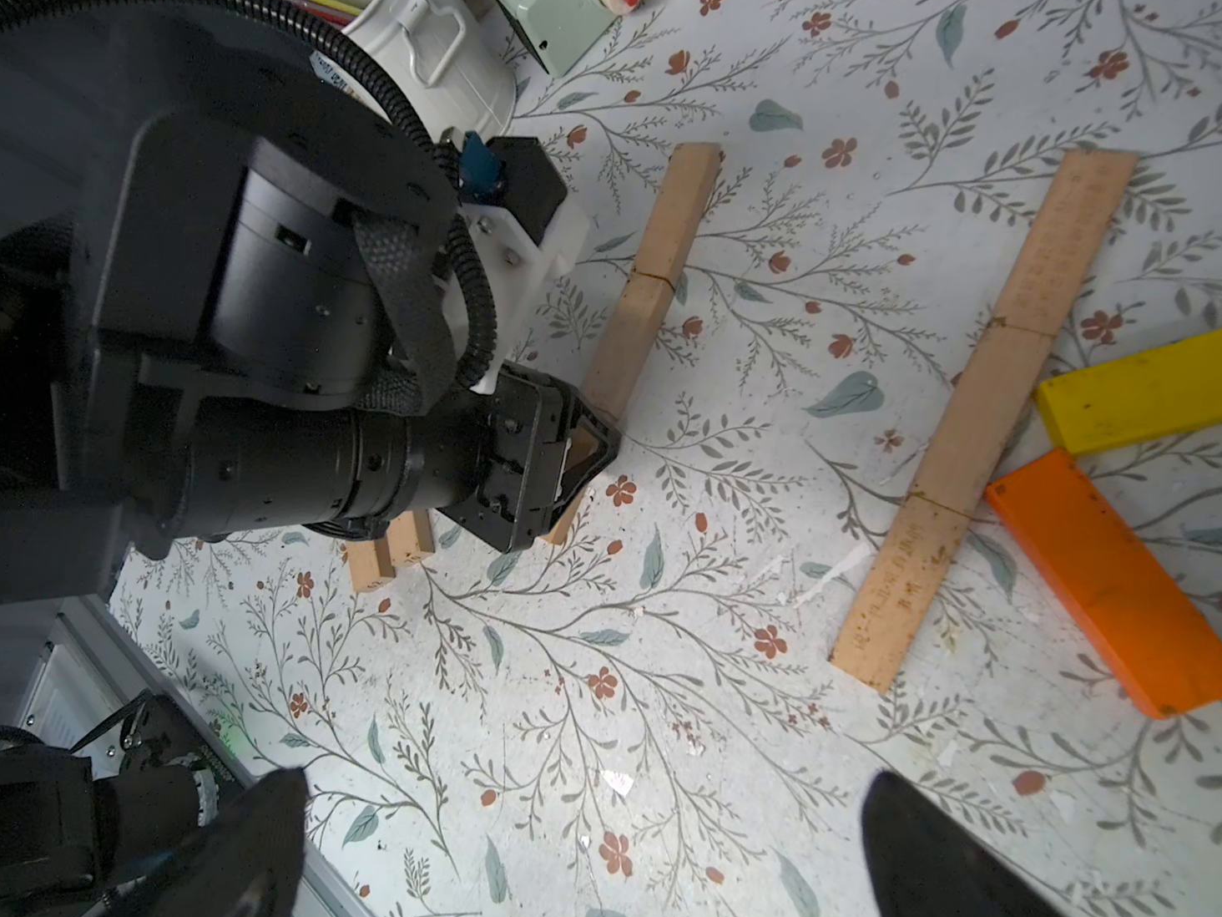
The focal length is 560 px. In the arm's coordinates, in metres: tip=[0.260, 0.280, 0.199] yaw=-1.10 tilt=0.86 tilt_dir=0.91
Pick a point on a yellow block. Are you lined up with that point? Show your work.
Yellow block: at (1116, 391)
Spot straight below the gripper: (773, 717)
Error right in the image ≈ 0.138 m
Error up in the image ≈ 0.114 m
Image right, in the arm's axes = (cos(yaw), sin(yaw)) = (cos(-1.10), sin(-1.10)) = (0.454, -0.891)
Image up, in the arm's axes = (-sin(yaw), cos(yaw)) = (0.891, 0.454)
Move = error right × image right + error up × image up = 0.138 × (0.454, -0.891) + 0.114 × (0.891, 0.454) = (0.164, -0.071) m
Goal = tip + move = (0.260, 0.280) + (0.164, -0.071) = (0.424, 0.209) m
Distance to move = √(0.164² + (-0.071)²) = 0.179 m
Lined up (within 0.02 m)? 0.179 ≥ 0.02, so no
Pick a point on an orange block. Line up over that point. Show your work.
Orange block: at (1166, 655)
Spot straight below the gripper: (773, 717)
Error right in the image ≈ 0.134 m
Error up in the image ≈ 0.025 m
Image right, in the arm's axes = (cos(yaw), sin(yaw)) = (cos(-1.10), sin(-1.10)) = (0.454, -0.891)
Image up, in the arm's axes = (-sin(yaw), cos(yaw)) = (0.891, 0.454)
Move = error right × image right + error up × image up = 0.134 × (0.454, -0.891) + 0.025 × (0.891, 0.454) = (0.083, -0.108) m
Goal = tip + move = (0.260, 0.280) + (0.083, -0.108) = (0.343, 0.172) m
Distance to move = √(0.083² + (-0.108)²) = 0.136 m
Lined up already (within 0.02 m)? 0.136 ≥ 0.02, so no
